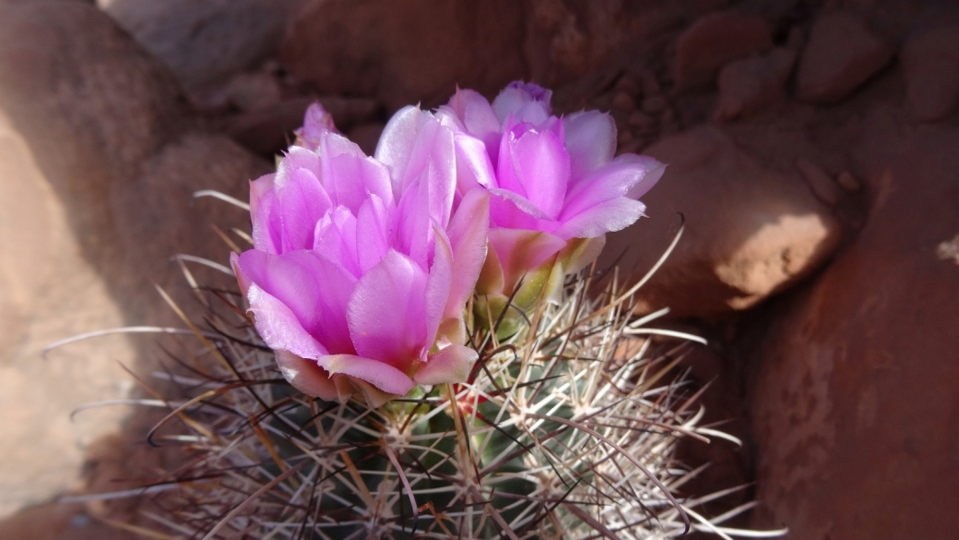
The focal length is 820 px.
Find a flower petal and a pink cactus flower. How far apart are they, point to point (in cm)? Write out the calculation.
Flower petal: at (467, 248), depth ≈ 13.8 cm
Pink cactus flower: at (363, 265), depth ≈ 13.7 cm
Offset across the image ≈ 1.8 cm
Depth offset = 13.8 - 13.7 = 0.1 cm
Total distance = sqrt(offset across the image^2 + depth offset^2) = sqrt(1.8^2 + 0.1^2) = 1.8 cm
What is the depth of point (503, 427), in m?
0.18
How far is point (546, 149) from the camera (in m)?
0.15
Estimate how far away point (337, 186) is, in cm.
14.7
